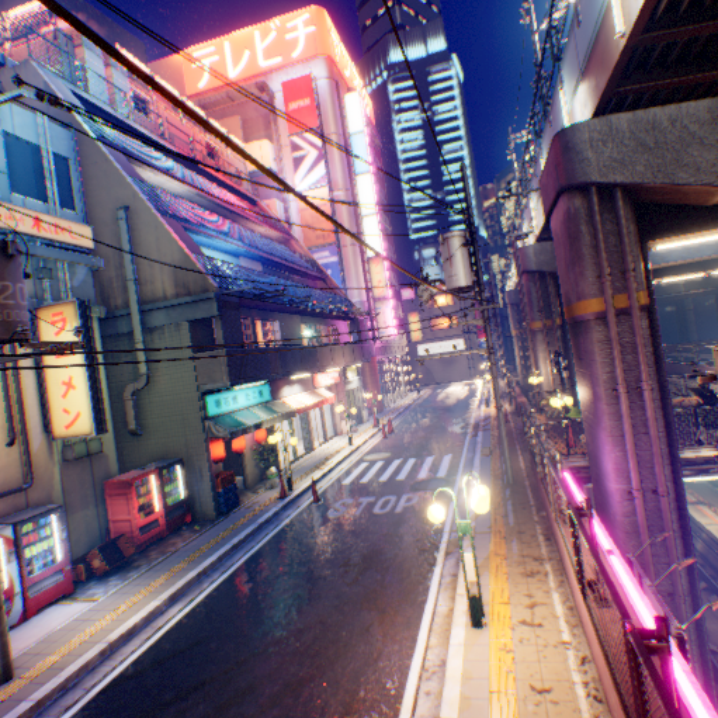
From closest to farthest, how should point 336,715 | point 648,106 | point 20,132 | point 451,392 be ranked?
point 336,715, point 648,106, point 20,132, point 451,392

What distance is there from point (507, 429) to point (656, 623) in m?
19.4

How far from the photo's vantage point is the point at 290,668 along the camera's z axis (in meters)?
7.27

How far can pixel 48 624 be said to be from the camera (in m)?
9.70

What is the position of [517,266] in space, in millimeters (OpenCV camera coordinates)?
(9037, -5258, 24873)

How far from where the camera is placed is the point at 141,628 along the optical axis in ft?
30.4

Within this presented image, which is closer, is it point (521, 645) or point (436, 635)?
point (521, 645)

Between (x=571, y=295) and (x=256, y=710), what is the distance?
441 inches

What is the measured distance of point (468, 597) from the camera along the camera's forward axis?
7.12 metres

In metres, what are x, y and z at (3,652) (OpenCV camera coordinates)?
(-5.88, 4.88, 7.93)

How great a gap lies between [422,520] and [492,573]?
3954 millimetres

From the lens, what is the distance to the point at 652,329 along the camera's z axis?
443 inches

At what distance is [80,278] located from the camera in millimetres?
13507

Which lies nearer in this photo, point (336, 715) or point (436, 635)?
point (336, 715)

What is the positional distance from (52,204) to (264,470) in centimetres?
1209

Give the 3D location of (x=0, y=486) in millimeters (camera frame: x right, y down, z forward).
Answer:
(-8108, 2897, 10771)

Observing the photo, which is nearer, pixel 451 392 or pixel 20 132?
pixel 20 132

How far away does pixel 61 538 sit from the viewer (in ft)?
35.9

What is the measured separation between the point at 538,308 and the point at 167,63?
126 feet

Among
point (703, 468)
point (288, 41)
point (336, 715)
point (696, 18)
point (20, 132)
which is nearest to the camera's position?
point (336, 715)

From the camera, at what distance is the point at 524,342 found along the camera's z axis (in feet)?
147

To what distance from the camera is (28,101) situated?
16.6m

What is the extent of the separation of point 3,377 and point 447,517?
11501 mm
